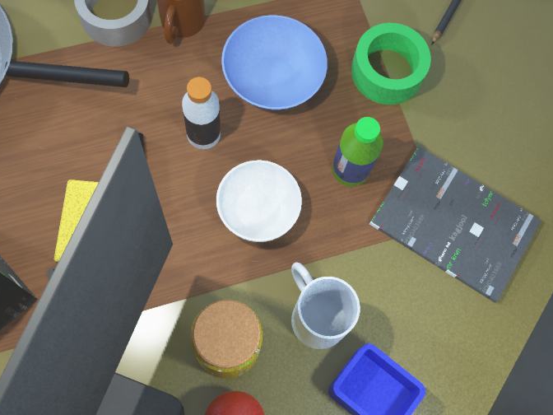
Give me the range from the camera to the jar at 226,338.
Approx. 822 mm
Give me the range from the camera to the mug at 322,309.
Approx. 951 mm
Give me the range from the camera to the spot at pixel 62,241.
Approx. 927 mm
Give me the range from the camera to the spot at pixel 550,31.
Approx. 1109 mm
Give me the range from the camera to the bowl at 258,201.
Approx. 992 mm
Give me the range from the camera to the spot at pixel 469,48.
Approx. 1091 mm
